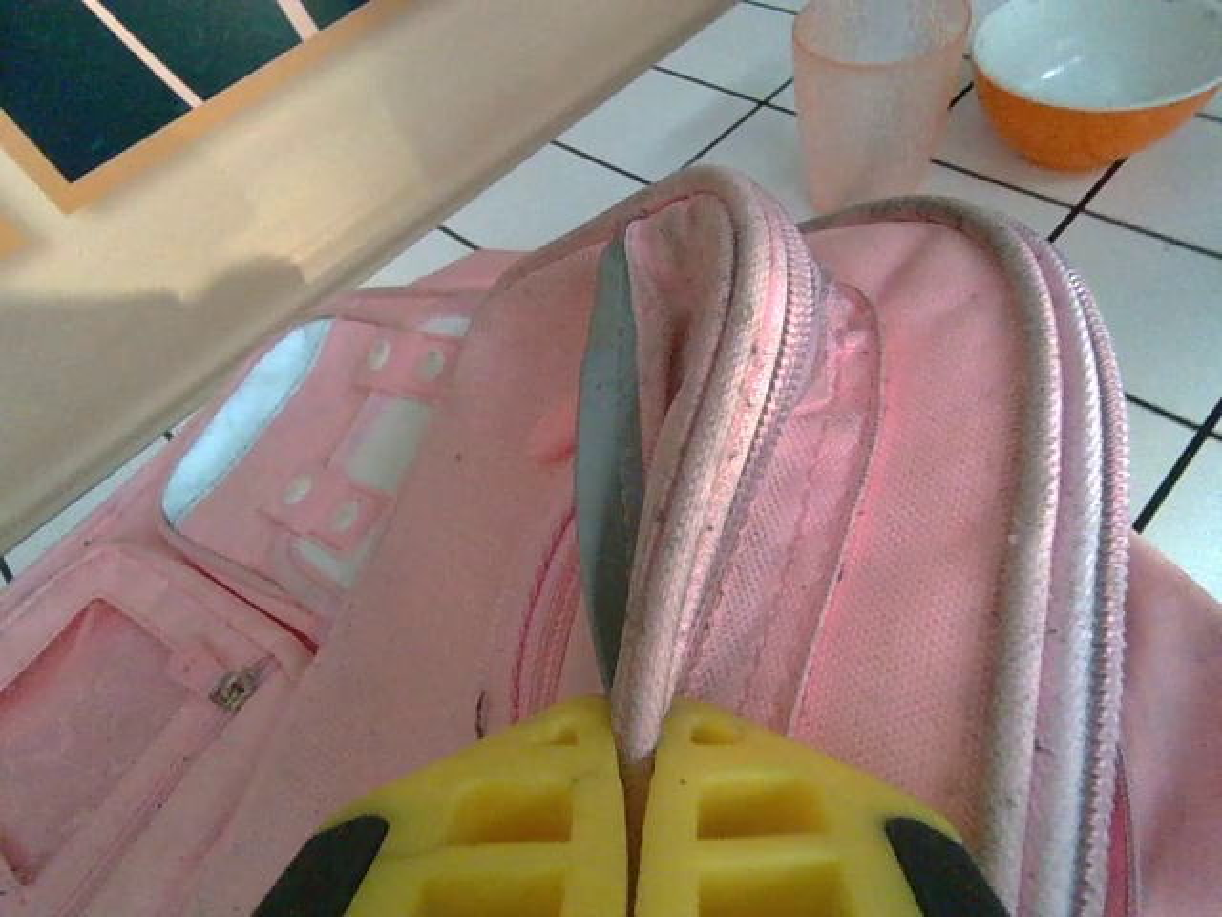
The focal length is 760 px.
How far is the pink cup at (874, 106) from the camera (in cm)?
35.2
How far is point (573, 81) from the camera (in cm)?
53.2
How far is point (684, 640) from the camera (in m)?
0.082
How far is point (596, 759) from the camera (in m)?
0.073
